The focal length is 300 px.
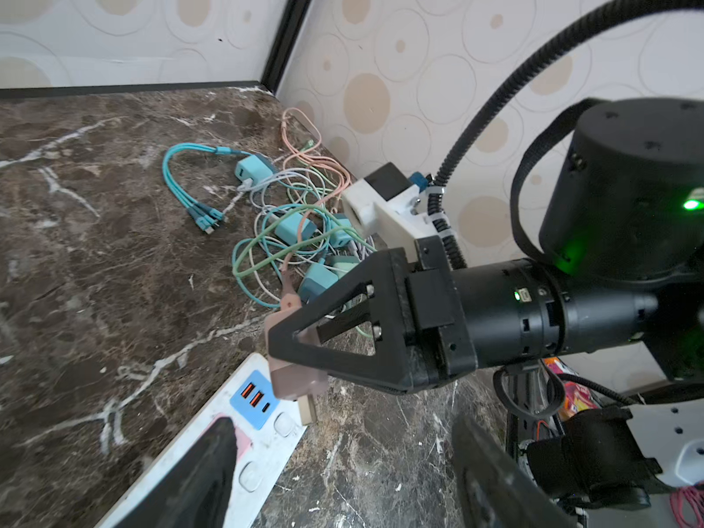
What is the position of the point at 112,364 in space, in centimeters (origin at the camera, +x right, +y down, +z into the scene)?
(-19.1, 7.5, 23.1)

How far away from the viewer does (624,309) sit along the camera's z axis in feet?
0.498

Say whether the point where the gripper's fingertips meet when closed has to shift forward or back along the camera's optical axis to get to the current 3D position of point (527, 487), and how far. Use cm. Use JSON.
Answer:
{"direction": "back", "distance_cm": 3.0}

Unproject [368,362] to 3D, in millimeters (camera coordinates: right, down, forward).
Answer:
(8, 45, 143)

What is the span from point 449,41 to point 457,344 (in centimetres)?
55.7

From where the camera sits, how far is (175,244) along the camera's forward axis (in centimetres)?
31.5

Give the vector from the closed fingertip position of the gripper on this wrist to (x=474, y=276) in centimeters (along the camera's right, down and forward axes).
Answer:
(7.1, -4.4, 7.4)

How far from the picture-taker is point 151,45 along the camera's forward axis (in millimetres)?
427

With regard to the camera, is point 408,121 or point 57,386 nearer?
point 57,386

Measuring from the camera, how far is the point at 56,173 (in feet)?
0.941

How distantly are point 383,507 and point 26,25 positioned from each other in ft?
1.982

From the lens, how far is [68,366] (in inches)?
8.50

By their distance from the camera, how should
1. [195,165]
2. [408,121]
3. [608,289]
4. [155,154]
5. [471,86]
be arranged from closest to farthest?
[608,289] → [155,154] → [195,165] → [471,86] → [408,121]

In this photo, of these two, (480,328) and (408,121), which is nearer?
(480,328)

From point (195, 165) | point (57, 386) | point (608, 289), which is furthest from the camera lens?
point (195, 165)

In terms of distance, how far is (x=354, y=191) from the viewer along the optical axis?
0.212 m

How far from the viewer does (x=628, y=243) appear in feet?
0.388

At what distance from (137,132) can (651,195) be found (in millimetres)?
479

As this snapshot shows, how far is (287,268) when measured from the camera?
38.2 centimetres

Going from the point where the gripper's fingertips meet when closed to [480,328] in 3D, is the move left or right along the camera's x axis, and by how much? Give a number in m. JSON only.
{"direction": "right", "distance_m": 0.068}

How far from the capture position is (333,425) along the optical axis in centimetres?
30.5

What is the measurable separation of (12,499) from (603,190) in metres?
0.344

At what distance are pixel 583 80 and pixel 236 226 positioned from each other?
0.554 meters

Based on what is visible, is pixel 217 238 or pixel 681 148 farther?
pixel 217 238

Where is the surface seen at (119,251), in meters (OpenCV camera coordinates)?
(-0.226, -0.012, 0.280)

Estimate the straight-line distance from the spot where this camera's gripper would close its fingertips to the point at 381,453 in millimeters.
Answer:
266

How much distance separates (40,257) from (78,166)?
11.1 centimetres
